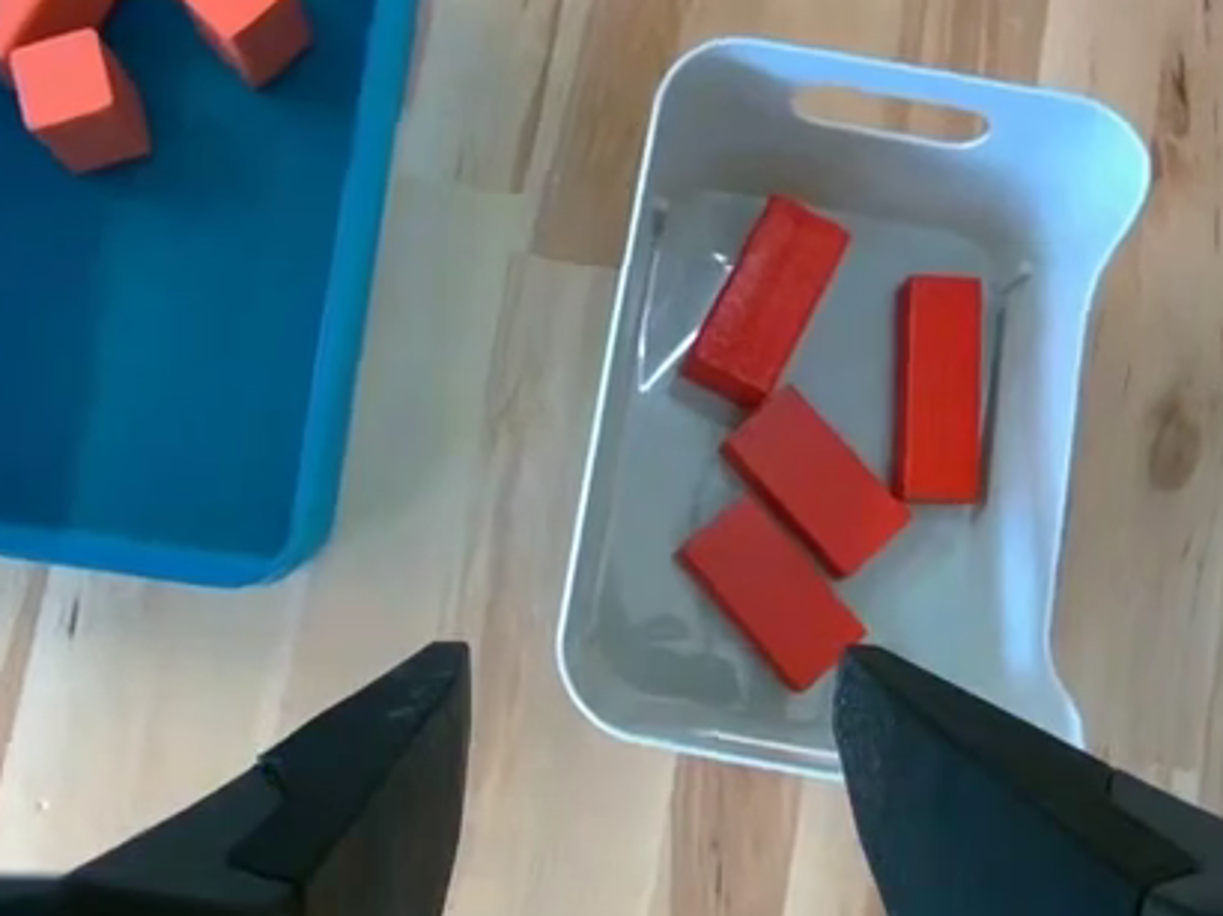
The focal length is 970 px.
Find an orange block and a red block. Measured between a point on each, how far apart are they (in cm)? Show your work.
Orange block: at (82, 108), depth ≈ 31.1 cm
Red block: at (797, 460), depth ≈ 31.5 cm
Offset across the image ≈ 25.9 cm
Depth offset = 31.5 - 31.1 = 0.4 cm
Total distance = √(offset across the image² + depth offset²) = √(25.9² + 0.4²) = 25.9 cm
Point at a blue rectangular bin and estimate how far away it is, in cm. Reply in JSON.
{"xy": [10, 362], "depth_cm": 33.4}
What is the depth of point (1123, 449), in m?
0.335
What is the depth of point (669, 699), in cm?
32.2
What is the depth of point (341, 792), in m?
0.071
